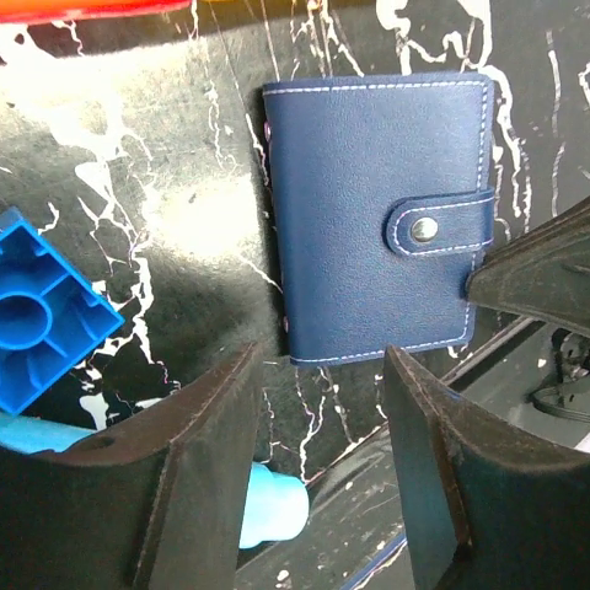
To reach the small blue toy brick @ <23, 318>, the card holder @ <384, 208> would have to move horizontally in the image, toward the left.
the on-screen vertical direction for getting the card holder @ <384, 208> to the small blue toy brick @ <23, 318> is down
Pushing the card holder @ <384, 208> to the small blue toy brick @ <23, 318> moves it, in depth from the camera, closer
